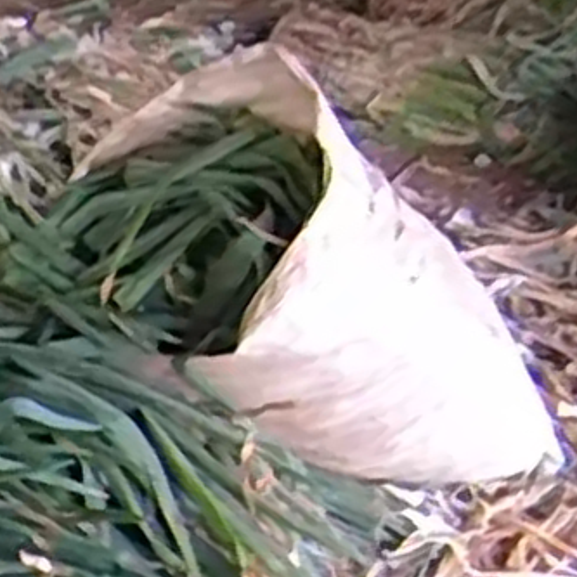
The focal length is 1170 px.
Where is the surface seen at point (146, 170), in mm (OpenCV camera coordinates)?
(-162, -134, 1341)

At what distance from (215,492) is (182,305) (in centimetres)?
24.8

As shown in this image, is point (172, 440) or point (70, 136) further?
point (70, 136)

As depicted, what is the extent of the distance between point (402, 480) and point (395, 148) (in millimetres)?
1348

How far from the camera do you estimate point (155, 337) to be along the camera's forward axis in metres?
1.247

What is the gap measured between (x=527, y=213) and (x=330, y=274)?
4.441 ft

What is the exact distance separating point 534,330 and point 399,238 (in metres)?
0.816

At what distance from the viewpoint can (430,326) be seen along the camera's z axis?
55.01 inches

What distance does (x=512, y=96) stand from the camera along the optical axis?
2790 mm

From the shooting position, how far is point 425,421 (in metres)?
1.490

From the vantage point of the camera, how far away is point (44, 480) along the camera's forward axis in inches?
41.12

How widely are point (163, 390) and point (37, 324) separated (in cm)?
16.8

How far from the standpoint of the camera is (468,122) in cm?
277.1

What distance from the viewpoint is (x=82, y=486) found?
3.461ft

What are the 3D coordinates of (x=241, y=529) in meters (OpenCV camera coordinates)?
(-0.044, 0.230, 1.101)

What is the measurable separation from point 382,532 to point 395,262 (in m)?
0.406

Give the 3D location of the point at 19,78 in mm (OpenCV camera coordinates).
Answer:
(-559, -435, 2440)

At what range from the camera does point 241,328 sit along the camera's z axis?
120.7 centimetres

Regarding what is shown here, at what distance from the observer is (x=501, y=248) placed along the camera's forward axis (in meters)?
2.363

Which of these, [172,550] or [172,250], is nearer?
[172,550]

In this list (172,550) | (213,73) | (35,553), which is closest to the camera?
(35,553)

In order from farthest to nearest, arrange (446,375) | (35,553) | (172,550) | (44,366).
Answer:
(446,375) → (44,366) → (172,550) → (35,553)

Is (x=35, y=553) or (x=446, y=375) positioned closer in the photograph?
(x=35, y=553)
